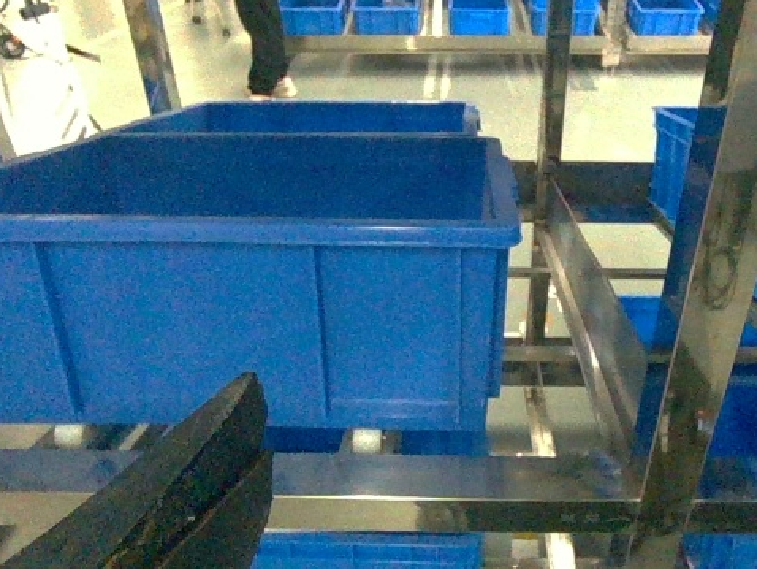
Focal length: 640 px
Question: How far forward, along the gripper's axis, is the blue box at pixel (135, 271) from the tips of the jaws, in millimeters? Format: JSON
Answer: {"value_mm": 288}

Question: Left/right offset of the blue box at pixel (135, 271) with respect to the end effector, in millimeters? Format: JSON Positive means left.
Answer: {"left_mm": 238}

